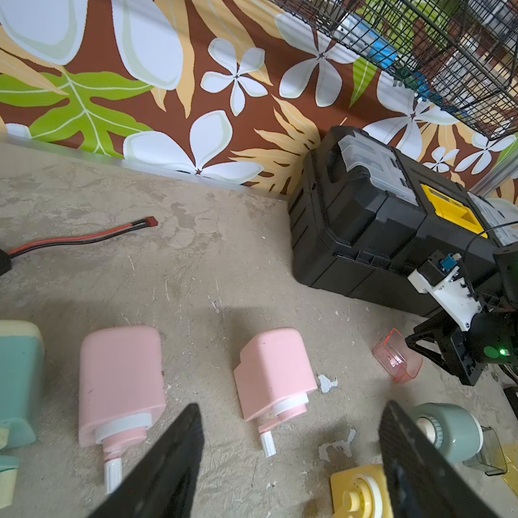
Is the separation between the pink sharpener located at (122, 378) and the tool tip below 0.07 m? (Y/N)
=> N.
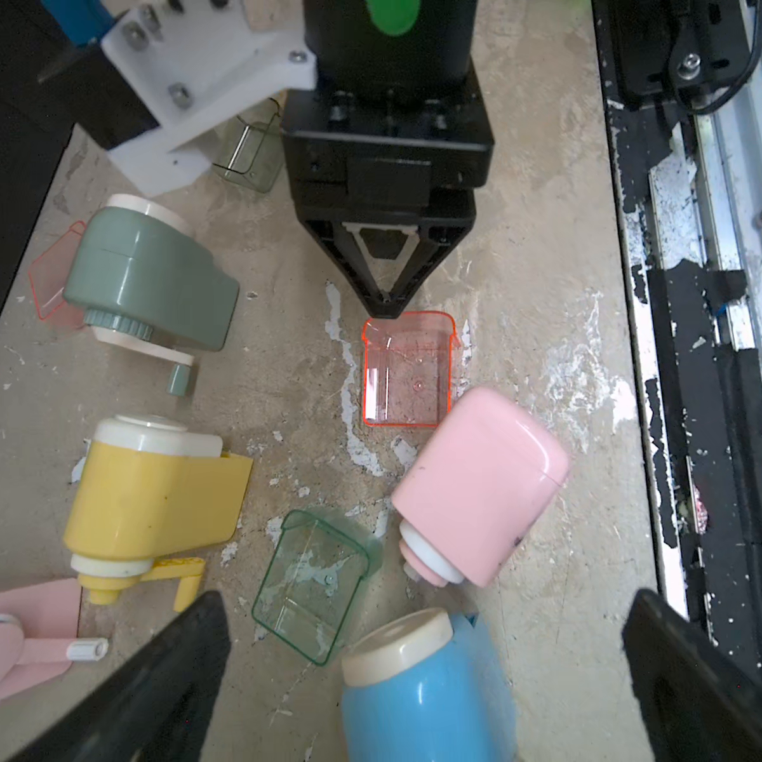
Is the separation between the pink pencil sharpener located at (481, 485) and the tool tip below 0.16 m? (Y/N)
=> Y.
